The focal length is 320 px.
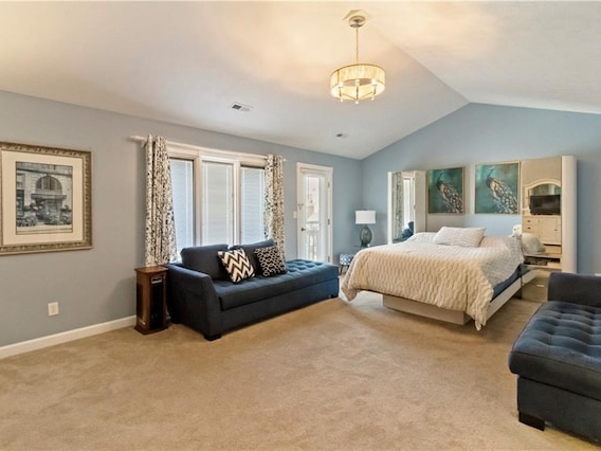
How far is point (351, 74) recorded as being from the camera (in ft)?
8.53

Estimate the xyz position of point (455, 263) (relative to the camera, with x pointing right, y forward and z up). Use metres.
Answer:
(1.65, 3.45, -0.40)

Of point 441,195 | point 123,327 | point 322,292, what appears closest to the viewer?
point 123,327

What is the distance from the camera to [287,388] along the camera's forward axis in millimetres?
2346

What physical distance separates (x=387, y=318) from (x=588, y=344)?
6.60 feet

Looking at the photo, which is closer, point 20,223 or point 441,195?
point 20,223

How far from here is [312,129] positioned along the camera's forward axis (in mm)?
4992

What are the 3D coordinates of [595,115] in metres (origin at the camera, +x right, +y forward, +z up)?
(4.11, 4.50, 1.53)

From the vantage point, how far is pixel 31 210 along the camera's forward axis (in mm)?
2981

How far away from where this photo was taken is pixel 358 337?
3.29 metres

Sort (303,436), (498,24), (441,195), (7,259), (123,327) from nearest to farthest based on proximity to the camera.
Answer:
1. (303,436)
2. (498,24)
3. (7,259)
4. (123,327)
5. (441,195)

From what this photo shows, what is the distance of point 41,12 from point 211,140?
2260mm

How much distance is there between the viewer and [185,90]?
3364 mm

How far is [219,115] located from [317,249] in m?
3.16

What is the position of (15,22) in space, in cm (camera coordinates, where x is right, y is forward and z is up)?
(-196, 223, 140)

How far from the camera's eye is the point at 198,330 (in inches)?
133

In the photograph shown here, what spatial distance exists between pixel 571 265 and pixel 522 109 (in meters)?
2.44

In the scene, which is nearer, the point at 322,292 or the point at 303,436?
the point at 303,436

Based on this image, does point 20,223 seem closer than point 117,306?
Yes

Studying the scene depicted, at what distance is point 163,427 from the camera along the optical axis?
1.92 metres

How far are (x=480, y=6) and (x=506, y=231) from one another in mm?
4006

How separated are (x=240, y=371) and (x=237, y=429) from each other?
2.28 feet

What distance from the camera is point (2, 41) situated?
2344 mm
